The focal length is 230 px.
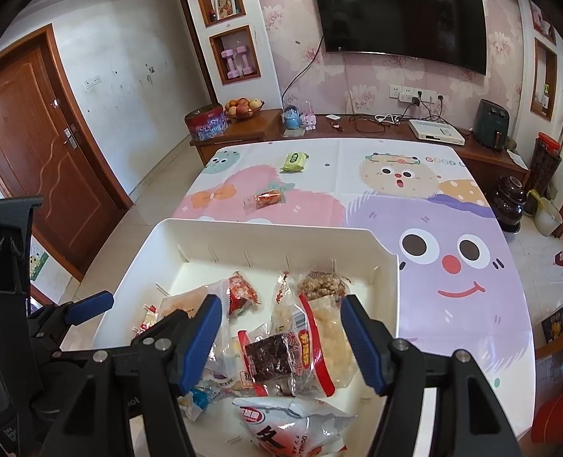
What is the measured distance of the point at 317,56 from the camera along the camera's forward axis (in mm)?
1166

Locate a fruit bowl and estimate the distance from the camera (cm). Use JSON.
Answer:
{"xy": [243, 109], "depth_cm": 125.8}

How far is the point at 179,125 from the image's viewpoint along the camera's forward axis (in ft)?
7.961

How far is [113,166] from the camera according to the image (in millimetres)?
1678

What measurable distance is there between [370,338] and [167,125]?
283.0cm

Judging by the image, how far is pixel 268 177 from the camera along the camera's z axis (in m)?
0.487

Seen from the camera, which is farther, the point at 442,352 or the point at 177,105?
the point at 177,105

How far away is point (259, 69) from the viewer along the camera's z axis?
4.027 ft

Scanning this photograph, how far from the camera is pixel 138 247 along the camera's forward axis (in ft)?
4.771

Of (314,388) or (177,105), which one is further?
(177,105)

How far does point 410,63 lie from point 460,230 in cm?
137.0

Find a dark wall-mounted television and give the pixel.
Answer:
(404, 20)

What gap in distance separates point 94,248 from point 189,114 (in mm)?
1473

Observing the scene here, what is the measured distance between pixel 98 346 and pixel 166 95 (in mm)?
2770

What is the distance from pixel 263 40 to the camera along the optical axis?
1073 millimetres

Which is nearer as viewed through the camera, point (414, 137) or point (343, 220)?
point (343, 220)

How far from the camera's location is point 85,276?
136.6cm

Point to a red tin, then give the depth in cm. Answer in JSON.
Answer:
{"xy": [205, 124], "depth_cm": 115.7}

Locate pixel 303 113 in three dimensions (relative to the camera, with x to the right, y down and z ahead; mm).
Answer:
(141, -749, 1368)

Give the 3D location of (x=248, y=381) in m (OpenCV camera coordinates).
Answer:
(-0.031, 0.141, 0.178)

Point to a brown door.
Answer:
[35, 145]

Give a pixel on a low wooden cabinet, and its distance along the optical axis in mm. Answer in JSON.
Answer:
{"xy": [239, 135], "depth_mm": 1189}
